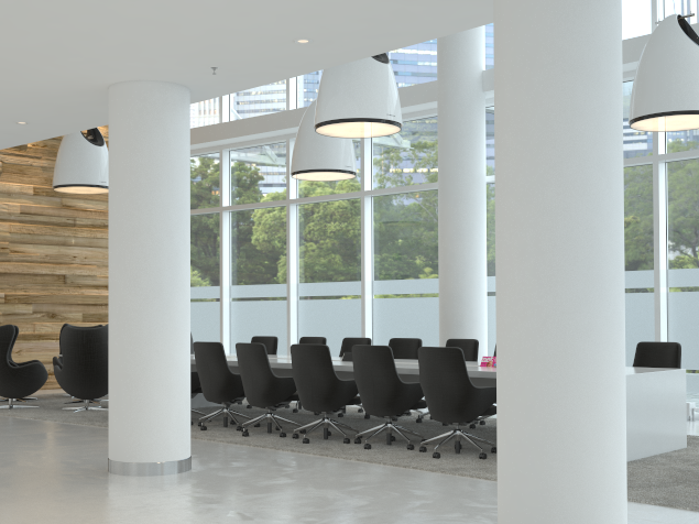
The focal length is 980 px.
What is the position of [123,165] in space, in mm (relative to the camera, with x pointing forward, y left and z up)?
(7666, 1780, 759)

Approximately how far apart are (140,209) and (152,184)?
0.22m

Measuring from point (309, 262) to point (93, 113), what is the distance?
24.9 ft

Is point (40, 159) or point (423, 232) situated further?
point (40, 159)

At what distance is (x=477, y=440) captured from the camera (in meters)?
9.56

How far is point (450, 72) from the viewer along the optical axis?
44.0 ft

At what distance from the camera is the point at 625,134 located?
12.6 metres

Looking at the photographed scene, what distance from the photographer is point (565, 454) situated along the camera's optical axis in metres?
4.82

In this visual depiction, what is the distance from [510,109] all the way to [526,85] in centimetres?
15

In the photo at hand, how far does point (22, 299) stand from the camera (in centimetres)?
1634

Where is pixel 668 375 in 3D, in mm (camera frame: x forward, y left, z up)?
(8845, -2861, -1025)

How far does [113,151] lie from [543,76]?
398 cm

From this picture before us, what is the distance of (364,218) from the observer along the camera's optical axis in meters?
15.3

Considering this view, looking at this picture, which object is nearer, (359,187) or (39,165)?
(359,187)

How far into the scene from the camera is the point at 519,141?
502cm

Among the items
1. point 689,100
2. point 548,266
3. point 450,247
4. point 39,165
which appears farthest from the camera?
point 39,165

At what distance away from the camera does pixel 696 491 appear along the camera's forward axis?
268 inches

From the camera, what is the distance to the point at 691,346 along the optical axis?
39.0ft

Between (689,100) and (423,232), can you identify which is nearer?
(689,100)

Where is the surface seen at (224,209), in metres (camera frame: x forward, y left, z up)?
(17.25, 2.22, 0.92)

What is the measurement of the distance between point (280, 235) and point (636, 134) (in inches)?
253

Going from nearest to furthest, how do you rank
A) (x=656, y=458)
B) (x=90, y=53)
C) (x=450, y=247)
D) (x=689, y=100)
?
(x=90, y=53) → (x=656, y=458) → (x=689, y=100) → (x=450, y=247)

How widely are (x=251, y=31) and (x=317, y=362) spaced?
152 inches
